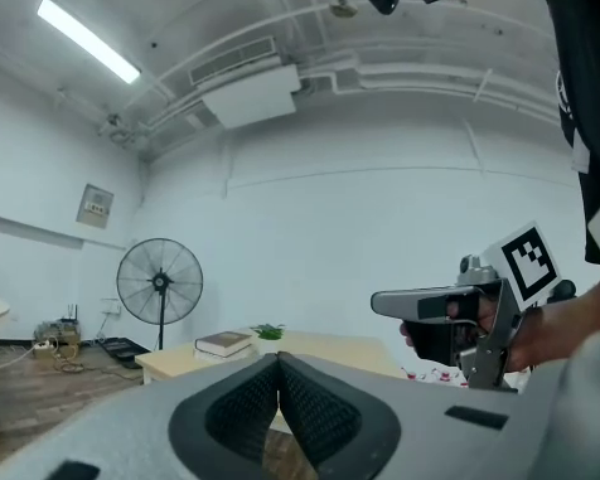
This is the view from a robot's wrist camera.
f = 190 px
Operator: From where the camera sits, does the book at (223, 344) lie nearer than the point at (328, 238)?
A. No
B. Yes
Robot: B. Yes
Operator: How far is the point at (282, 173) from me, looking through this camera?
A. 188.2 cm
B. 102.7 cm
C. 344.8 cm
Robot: A. 188.2 cm
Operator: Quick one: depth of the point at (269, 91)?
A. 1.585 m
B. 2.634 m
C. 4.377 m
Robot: A. 1.585 m
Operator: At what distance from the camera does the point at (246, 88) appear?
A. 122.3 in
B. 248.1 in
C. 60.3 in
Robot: C. 60.3 in
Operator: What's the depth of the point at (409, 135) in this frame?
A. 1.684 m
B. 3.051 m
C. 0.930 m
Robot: A. 1.684 m
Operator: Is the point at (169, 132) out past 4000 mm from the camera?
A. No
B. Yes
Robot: A. No
